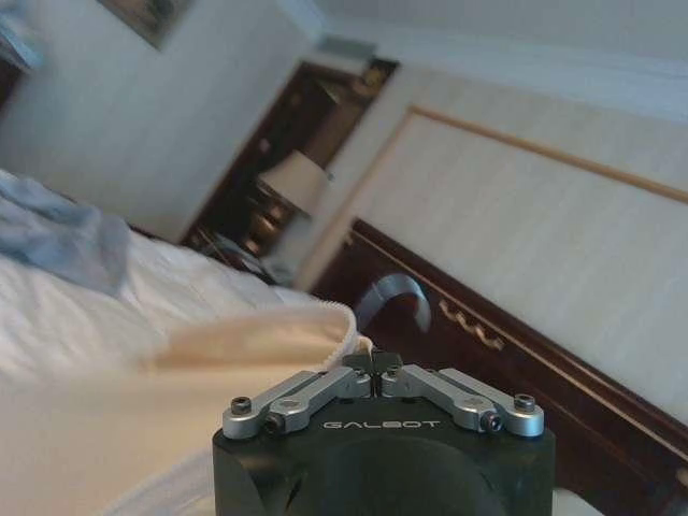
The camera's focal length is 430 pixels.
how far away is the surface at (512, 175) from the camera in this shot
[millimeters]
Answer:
It's 2136 mm away.
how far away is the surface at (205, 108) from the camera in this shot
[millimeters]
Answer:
It's 3345 mm away.
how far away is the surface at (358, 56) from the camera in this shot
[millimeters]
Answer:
It's 3177 mm away.
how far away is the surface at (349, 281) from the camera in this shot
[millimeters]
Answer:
It's 2428 mm away.
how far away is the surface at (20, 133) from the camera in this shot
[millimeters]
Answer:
It's 2713 mm away.
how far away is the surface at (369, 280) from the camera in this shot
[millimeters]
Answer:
It's 2362 mm away.
